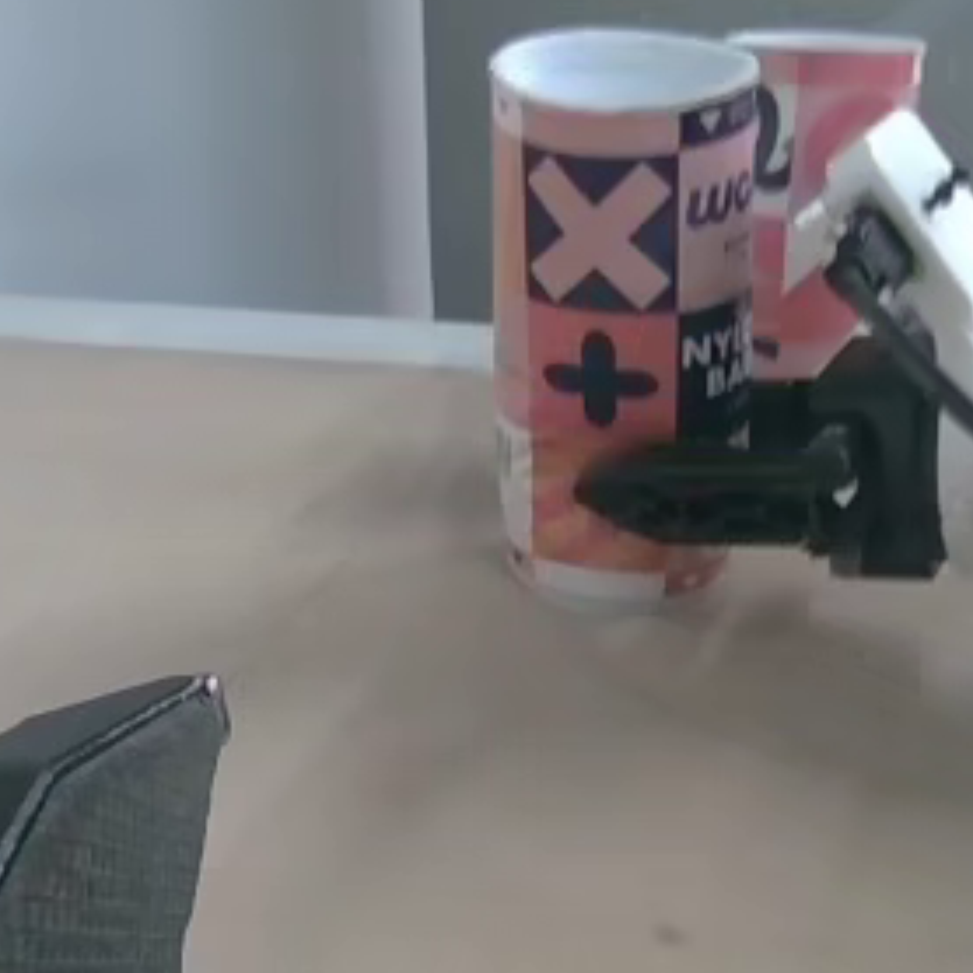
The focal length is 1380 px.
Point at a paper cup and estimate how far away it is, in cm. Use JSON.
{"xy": [621, 127], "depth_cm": 32.4}
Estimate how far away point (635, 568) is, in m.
0.378
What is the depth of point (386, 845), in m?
0.291
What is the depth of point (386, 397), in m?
0.574
